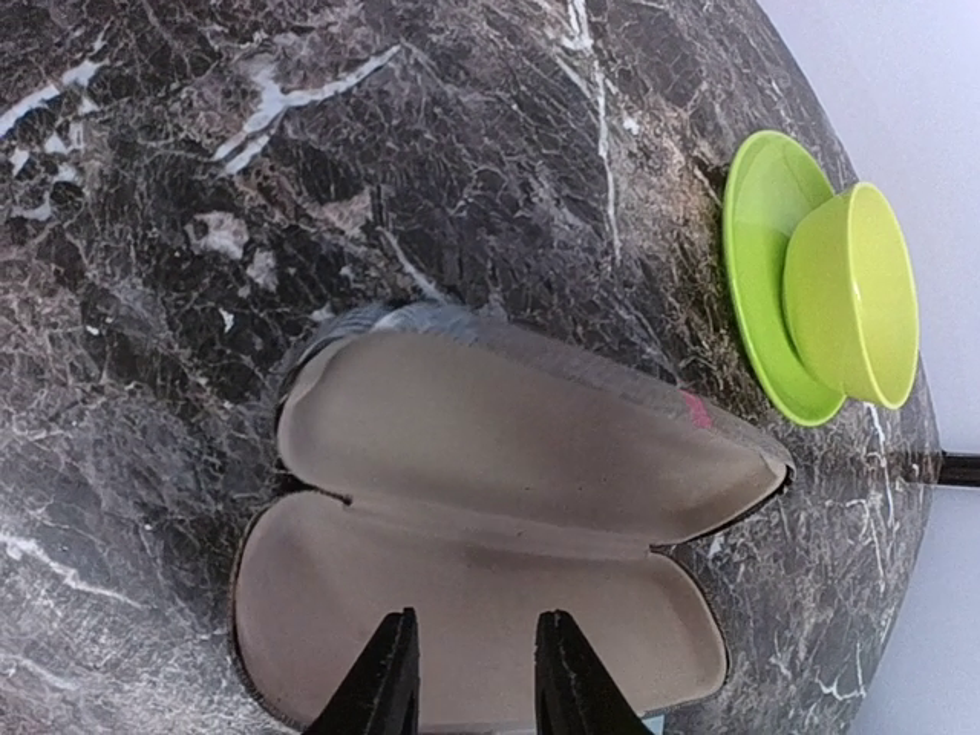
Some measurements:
how much sideways and how much vertical for the gripper to target the green plate near [777, 184]
right by 15.3 cm; up by 7.4 cm
How far is it, along the gripper's heading, from the fingertips to the green plate near [777, 184]?
around 18.4 cm
